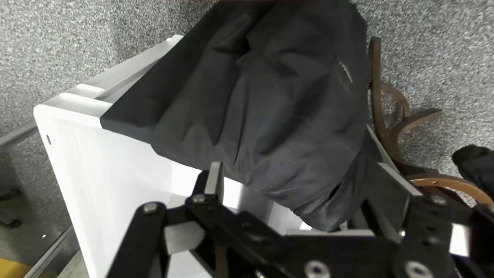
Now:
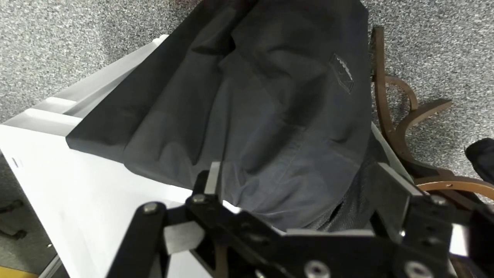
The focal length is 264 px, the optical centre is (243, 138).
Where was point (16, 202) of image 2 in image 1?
[13, 191]
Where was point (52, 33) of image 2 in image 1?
[64, 27]
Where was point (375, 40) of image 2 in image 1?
[373, 51]
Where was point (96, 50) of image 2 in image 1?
[106, 46]
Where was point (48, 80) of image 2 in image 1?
[56, 72]
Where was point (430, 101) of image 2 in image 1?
[422, 110]
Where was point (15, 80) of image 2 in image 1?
[23, 71]
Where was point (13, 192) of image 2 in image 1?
[12, 181]
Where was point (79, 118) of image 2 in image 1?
[109, 103]
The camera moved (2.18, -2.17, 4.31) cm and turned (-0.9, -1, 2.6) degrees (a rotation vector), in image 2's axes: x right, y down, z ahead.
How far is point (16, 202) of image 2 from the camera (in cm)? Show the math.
In image 1: (13, 191)
Lens distortion: small
Without the rotation = (13, 191) rotated by (0.9, 1, -2.6) degrees = (24, 196)
Shift in x = 24 - 16 = 8 px, too small to triangulate
Depth: about 169.8 cm
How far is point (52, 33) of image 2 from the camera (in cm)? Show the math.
In image 1: (64, 27)
Lens distortion: small
Without the rotation = (64, 27) rotated by (0.9, 1, -2.6) degrees = (65, 32)
Shift in x = 65 - 52 = 13 px
Pixels from centre = 65 - 243 = -178 px
Depth = (focal length * move right - pixels from centre * move ahead) / shift = (264 * 2.18 - (-178) * 4.31) / 13 = (575.52 - (-767.18)) / 13 = 1342.7 / 13 = 103.3 cm
